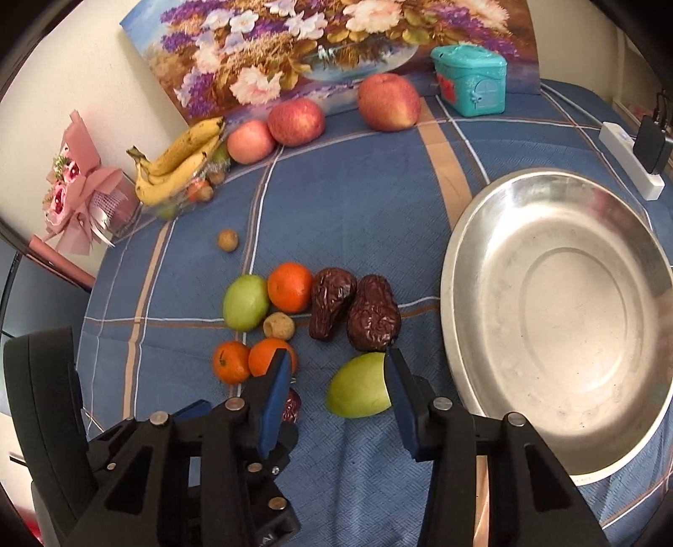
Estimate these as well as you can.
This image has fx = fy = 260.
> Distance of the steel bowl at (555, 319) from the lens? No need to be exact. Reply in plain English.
It's 13 centimeters away.
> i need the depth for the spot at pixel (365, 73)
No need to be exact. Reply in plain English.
26 centimeters from the camera.
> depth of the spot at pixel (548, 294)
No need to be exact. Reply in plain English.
14 centimeters or so.
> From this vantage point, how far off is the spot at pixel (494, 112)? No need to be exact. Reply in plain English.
Maybe 22 centimeters.
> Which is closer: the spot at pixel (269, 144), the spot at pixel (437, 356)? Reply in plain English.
That's the spot at pixel (437, 356).
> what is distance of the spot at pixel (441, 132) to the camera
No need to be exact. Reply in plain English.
About 23 centimeters from the camera.
